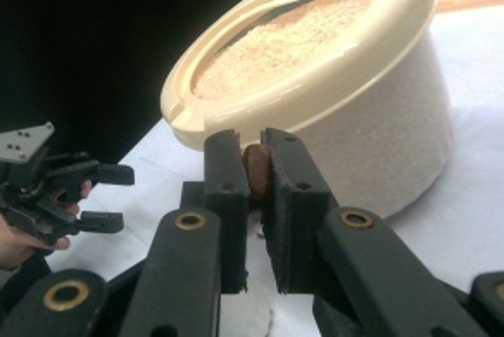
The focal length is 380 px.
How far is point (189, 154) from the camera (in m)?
0.523
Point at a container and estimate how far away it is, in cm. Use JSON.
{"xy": [356, 95], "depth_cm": 18.8}
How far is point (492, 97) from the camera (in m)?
0.302
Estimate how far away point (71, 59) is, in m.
1.258
